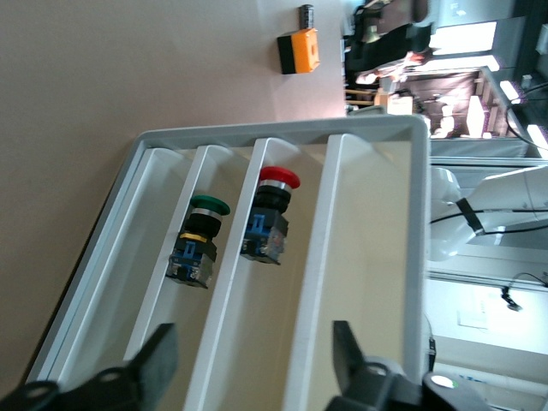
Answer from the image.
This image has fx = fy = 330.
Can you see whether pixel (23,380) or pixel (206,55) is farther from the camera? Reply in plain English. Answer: Probably pixel (206,55).
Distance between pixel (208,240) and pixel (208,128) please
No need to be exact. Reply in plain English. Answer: Somewhere around 113 millimetres.
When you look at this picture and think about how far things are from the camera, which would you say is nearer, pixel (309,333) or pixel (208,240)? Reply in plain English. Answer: Pixel (309,333) is in front.
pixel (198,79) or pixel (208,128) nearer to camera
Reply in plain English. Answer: Pixel (208,128) is nearer.
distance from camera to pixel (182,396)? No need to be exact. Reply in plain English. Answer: I'd say 251 millimetres.
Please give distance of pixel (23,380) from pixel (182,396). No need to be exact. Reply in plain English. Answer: 134 millimetres or so.
